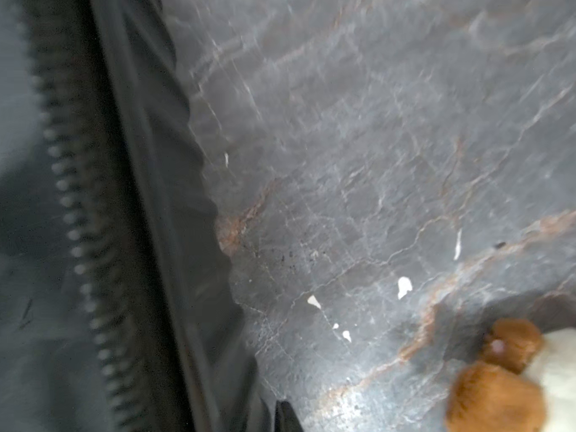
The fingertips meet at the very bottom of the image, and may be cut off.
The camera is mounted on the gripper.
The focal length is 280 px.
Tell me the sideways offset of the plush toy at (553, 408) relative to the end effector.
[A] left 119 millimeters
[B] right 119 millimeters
[B] right 119 millimeters
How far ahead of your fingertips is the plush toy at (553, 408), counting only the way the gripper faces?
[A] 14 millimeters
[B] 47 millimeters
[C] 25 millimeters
[A] 14 millimeters
